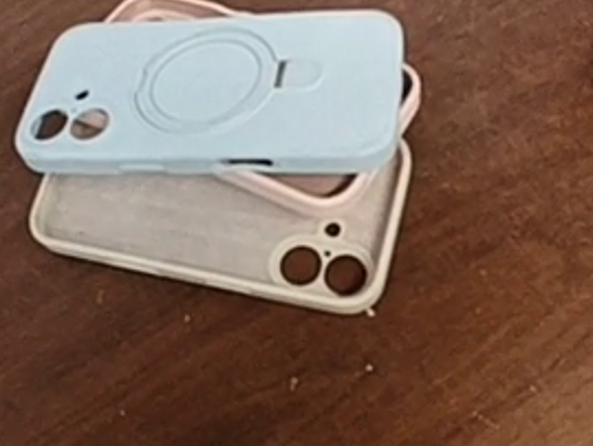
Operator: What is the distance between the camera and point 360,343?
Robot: ~27.3 cm
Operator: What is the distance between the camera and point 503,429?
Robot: ~25.2 cm
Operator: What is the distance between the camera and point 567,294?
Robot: ~26.6 cm
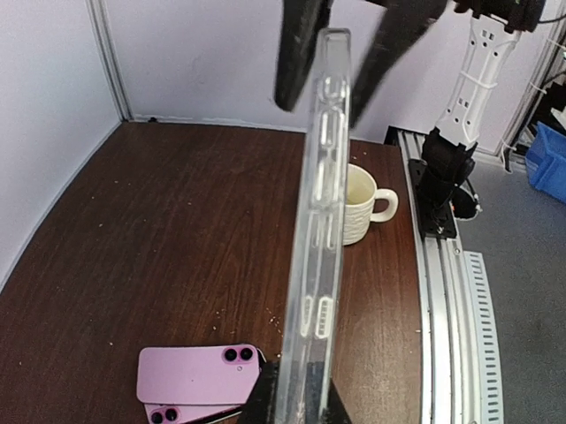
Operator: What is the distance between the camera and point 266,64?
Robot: ~58.8 cm
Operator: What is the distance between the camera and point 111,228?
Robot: ~45.6 cm
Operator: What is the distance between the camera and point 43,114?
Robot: ~44.2 cm
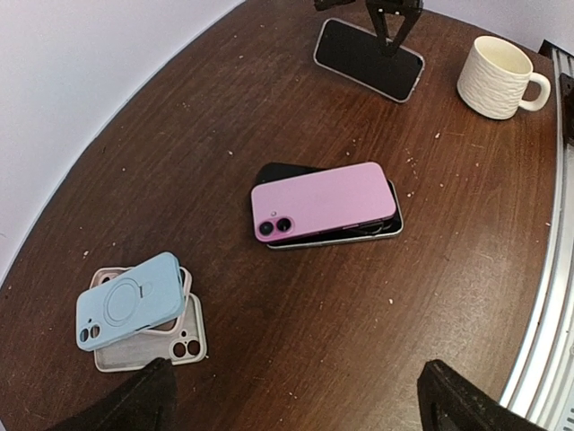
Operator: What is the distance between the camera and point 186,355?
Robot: ~28.2 cm
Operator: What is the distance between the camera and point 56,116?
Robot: ~39.0 cm
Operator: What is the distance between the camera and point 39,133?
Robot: ~37.3 cm
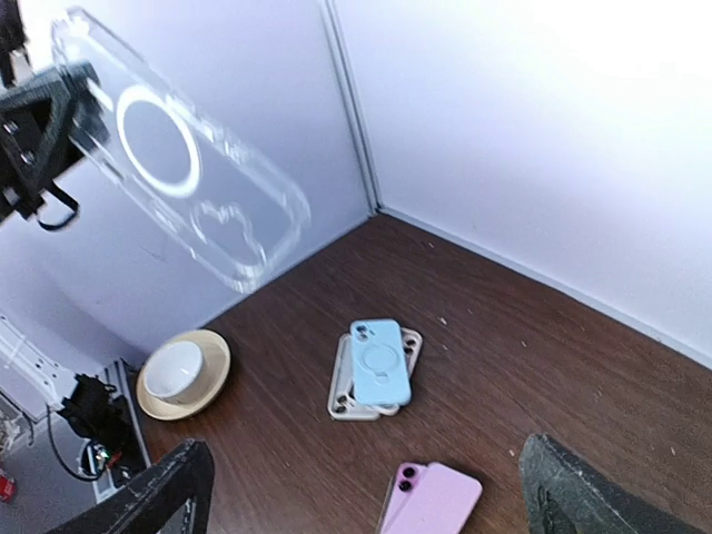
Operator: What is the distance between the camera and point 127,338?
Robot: ~69.4 cm
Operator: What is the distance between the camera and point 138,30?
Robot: ~48.8 cm
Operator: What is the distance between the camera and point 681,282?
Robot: ~41.3 cm
